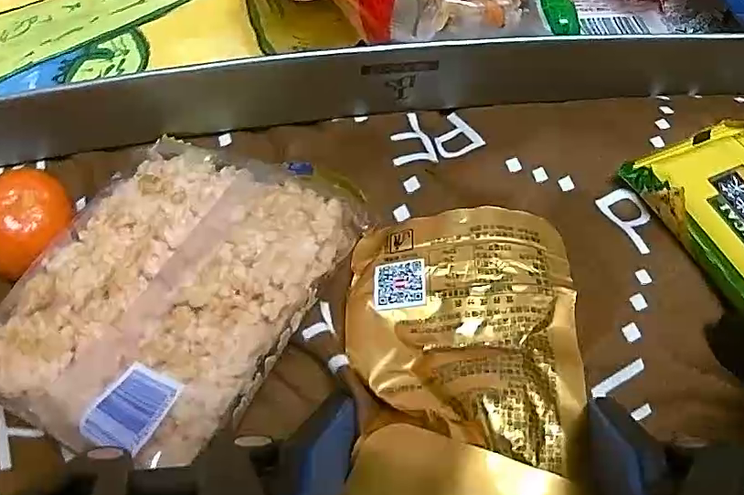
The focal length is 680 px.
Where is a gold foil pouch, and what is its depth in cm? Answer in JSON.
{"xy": [459, 308], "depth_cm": 15.6}
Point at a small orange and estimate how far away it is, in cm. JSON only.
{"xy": [22, 213], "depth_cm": 16.0}
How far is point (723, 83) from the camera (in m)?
0.229
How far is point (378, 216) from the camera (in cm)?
18.8
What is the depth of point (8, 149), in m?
0.185
